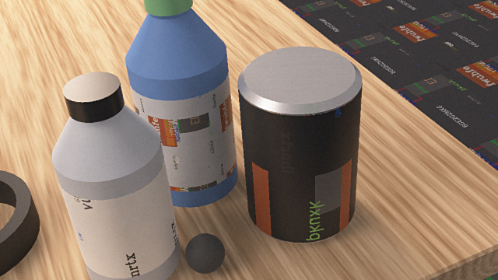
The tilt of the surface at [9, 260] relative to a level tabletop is 90°.
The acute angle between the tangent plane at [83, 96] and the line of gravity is 90°.
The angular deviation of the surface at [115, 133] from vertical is 34°.
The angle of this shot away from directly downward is 53°.
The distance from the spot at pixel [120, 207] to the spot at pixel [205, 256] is 66mm.
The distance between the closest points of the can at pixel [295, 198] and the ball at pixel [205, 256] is 31mm.
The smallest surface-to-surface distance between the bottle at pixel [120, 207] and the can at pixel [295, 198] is 51mm.
